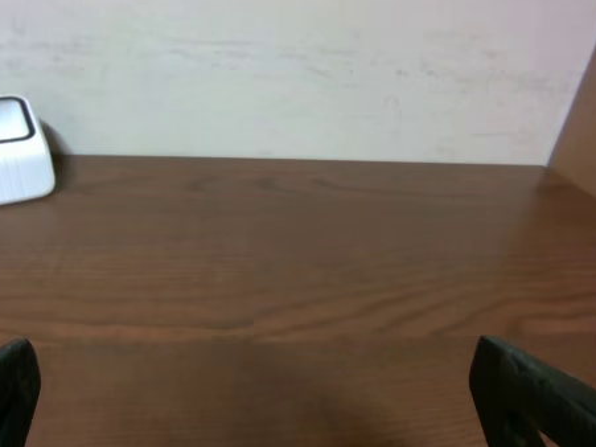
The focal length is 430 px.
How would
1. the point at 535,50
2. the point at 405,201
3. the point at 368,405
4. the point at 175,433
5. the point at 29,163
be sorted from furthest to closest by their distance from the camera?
the point at 535,50
the point at 405,201
the point at 29,163
the point at 368,405
the point at 175,433

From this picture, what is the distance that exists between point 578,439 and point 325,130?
0.570 m

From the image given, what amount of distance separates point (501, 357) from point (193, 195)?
448 mm

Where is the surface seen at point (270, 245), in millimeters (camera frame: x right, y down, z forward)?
(-29, 22, 430)

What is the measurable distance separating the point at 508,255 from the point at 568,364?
0.145m

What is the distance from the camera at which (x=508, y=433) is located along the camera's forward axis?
8.9cm

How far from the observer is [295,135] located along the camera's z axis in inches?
24.07

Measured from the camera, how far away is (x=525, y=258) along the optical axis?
468 millimetres

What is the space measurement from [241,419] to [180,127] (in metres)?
0.420

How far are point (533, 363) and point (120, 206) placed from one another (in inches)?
17.55

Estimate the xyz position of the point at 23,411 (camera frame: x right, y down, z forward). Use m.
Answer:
(-0.056, 0.039, 0.081)

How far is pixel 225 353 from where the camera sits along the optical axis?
0.302 metres

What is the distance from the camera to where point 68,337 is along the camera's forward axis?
0.294 meters

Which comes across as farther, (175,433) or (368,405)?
(368,405)

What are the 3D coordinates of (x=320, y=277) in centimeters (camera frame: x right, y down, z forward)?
(1.9, 4.9, 39.6)

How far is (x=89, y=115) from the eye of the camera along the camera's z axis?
1.767 feet

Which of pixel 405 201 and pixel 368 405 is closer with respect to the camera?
pixel 368 405

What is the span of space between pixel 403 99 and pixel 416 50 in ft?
0.213

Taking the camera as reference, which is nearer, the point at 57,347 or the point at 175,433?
the point at 175,433

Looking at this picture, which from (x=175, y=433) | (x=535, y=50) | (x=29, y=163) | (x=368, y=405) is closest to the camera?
(x=175, y=433)

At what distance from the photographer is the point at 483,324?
0.368m

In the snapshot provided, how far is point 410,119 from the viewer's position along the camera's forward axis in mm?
635

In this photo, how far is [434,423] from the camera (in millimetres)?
279
